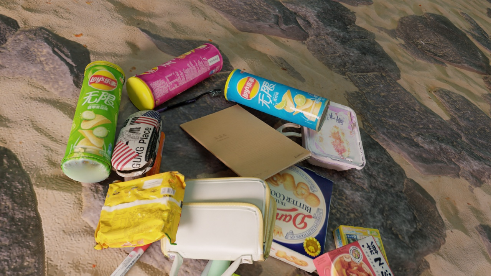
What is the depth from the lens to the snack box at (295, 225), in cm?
63.5
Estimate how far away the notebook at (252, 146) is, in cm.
66.7
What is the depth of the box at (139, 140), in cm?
59.3
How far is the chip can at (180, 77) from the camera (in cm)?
72.0
